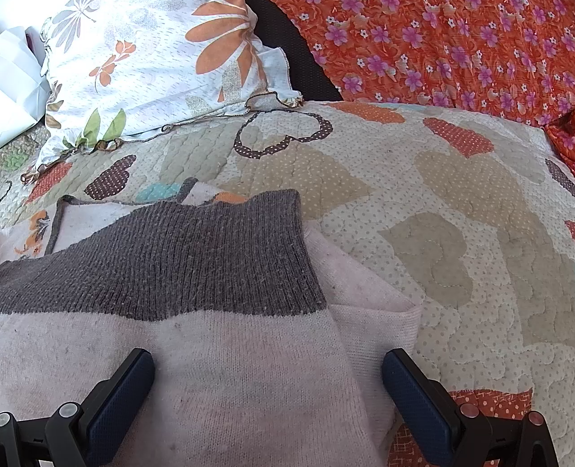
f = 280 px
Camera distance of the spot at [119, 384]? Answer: Looks like 2.7 in.
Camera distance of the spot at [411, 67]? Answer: Looks like 13.3 in.
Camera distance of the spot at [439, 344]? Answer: Looks like 4.4 in.
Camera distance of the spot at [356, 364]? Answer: Looks like 3.9 in.
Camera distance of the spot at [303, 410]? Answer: Looks like 3.1 in.
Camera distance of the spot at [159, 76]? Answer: Looks like 11.2 in.
